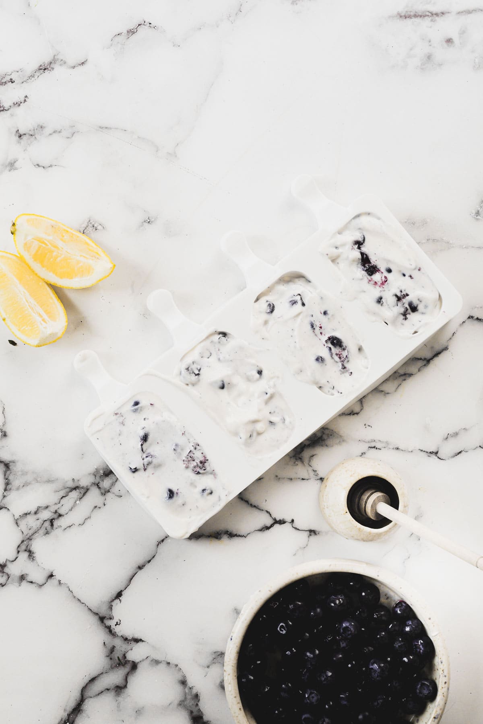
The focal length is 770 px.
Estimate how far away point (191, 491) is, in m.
0.48
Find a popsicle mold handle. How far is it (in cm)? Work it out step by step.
Pixel: (174, 318)
Endpoints: (151, 292), (192, 341)
Size in pixels = √((192 − 151)² + (341 − 292)²) = 64 px
Physical size ≈ 4.2 cm
Depth = focal length × physical size / size in pixels = 770 × 4.2 / 64 = 50.5 cm
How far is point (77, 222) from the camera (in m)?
0.53
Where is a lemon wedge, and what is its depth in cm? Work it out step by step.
Pixel: (59, 252)
Endpoints: (11, 225), (105, 278)
Size in pixels = √((105 − 11)² + (278 − 225)²) = 108 px
Physical size ≈ 7.1 cm
Depth = focal length × physical size / size in pixels = 770 × 7.1 / 108 = 50.6 cm
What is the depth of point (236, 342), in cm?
48.9
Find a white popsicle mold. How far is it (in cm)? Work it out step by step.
Pixel: (240, 326)
Endpoints: (110, 465), (411, 239)
Size in pixels = √((411 − 110)² + (465 − 239)²) = 376 px
Physical size ≈ 23.9 cm
Depth = focal length × physical size / size in pixels = 770 × 23.9 / 376 = 48.9 cm
